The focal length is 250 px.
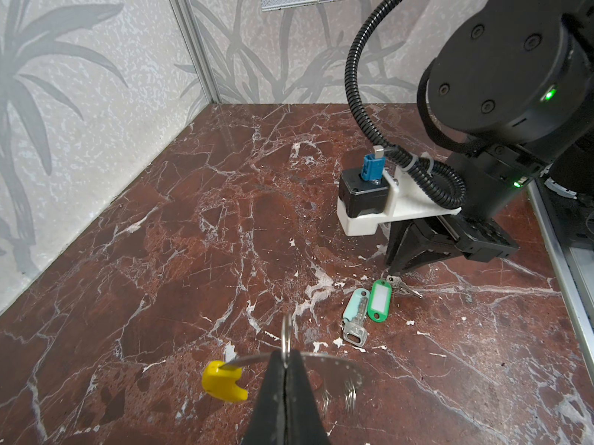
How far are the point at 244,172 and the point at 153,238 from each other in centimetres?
20.0

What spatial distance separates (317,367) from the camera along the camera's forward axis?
26.3cm

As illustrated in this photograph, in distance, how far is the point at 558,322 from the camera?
0.265m

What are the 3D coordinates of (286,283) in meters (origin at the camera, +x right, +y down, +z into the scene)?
(-0.015, 0.076, 0.330)

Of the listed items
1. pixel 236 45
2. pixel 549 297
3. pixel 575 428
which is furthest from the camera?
pixel 236 45

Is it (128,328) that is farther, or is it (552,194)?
(552,194)

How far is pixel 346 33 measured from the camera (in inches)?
22.85

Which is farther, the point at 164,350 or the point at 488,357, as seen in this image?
the point at 164,350

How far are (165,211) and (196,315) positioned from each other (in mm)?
220

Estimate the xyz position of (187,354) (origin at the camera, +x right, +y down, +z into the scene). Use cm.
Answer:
(-12.9, 14.5, 28.9)

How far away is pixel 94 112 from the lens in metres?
0.479

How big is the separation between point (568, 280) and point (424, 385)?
202 mm

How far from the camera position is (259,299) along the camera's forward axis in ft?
1.053

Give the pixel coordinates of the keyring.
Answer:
(333, 364)

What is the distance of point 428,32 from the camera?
54.1 cm

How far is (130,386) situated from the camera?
0.901 ft

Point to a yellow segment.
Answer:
[223,381]

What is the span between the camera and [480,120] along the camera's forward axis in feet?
0.470

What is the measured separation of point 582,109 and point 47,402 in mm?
541
